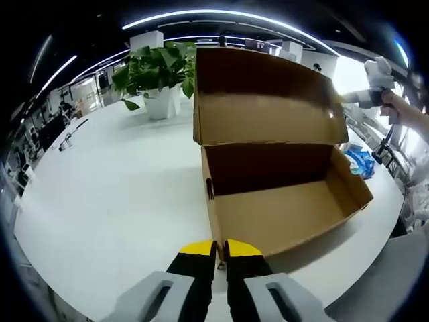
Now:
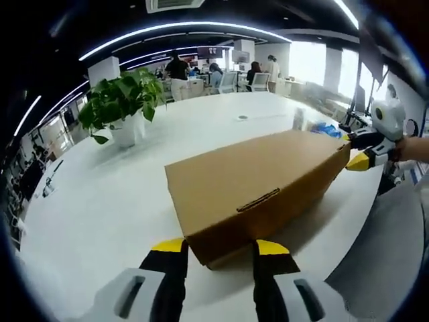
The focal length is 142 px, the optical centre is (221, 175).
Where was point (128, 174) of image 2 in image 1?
[153, 146]
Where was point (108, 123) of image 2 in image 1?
[143, 91]
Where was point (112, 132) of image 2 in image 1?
[145, 100]
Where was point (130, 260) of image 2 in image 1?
[132, 238]
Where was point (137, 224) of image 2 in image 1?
[149, 201]
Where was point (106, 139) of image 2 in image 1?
[138, 107]
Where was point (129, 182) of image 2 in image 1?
[152, 154]
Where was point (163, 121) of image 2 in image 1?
hidden
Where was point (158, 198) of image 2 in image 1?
[180, 179]
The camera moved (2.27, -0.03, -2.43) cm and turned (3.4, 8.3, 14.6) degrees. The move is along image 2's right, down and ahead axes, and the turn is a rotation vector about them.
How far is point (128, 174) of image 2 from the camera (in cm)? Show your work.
In image 1: (153, 146)
Lens distortion: too large to triangulate
Estimated depth ≈ 34.4 cm
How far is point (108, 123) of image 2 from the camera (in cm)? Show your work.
In image 1: (143, 91)
Lens distortion: too large to triangulate
Estimated depth ≈ 32.9 cm
